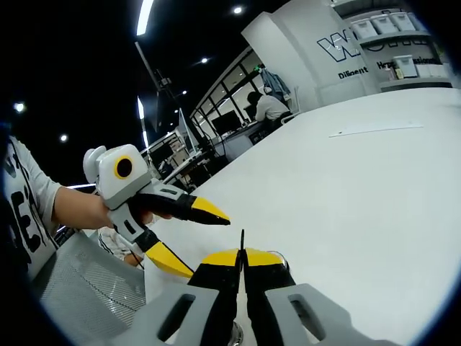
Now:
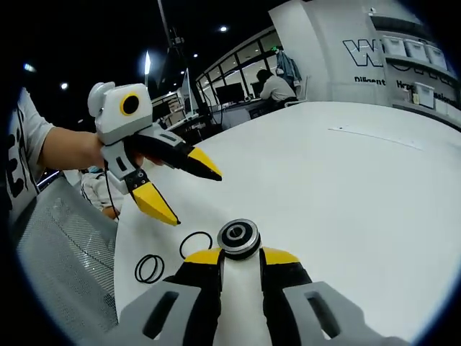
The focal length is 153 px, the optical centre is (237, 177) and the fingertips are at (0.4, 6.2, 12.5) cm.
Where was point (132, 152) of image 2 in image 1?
[139, 210]
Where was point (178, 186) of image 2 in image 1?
[192, 231]
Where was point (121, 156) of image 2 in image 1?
[128, 219]
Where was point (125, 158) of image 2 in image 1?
[132, 220]
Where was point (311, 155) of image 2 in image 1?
[317, 170]
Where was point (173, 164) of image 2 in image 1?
[181, 217]
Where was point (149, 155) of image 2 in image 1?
[155, 210]
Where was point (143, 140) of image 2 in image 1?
[146, 197]
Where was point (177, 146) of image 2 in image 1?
[179, 199]
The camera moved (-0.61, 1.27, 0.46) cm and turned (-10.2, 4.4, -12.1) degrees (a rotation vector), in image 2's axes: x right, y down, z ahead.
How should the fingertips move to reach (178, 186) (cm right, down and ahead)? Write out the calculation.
In image 1: (192, 231)
Lens distortion: small
With the camera's turn undone = (192, 231) rotated by (10.2, -4.4, 12.1) degrees = (174, 192)
Disparity in y = 192 - 186 = 6 px, too small to triangulate
Depth ~ 32.5 cm
Right of the camera ~ -13.3 cm
Down from the camera ~ 2.1 cm
Offset = (right, down, depth) - fingertips = (-13.3, 2.1, 32.5) - (0.4, 6.2, 12.5) = (-13.7, -4.1, 20.0) cm
Between the fingers? no
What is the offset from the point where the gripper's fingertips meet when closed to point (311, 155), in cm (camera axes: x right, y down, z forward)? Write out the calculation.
In image 1: (317, 170)
Lens distortion: small
With the camera's turn undone = (317, 170) rotated by (10.2, -4.4, 12.1) degrees = (306, 159)
Disparity in x = 306 - 311 = -5 px, too small to triangulate
Depth ~ 26.7 cm
Right of the camera ~ 14.2 cm
Down from the camera ~ -4.2 cm
Offset = (right, down, depth) - fingertips = (14.2, -4.2, 26.7) - (0.4, 6.2, 12.5) = (13.8, -10.4, 14.2) cm
Between the fingers? no
